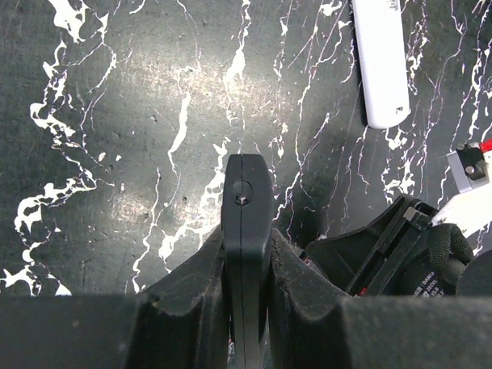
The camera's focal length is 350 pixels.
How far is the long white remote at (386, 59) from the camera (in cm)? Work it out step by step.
True span ≈ 4.7 cm
Opposite edges: (358, 62), (406, 57)
Span in pixels = √((406 - 358)² + (62 - 57)²) = 48 px
Distance from the camera = focal length · true span / span in pixels = 350 · 4.7 / 48 = 34.3 cm
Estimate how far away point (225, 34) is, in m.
0.276
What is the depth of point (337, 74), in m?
0.323
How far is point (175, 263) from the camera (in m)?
0.307
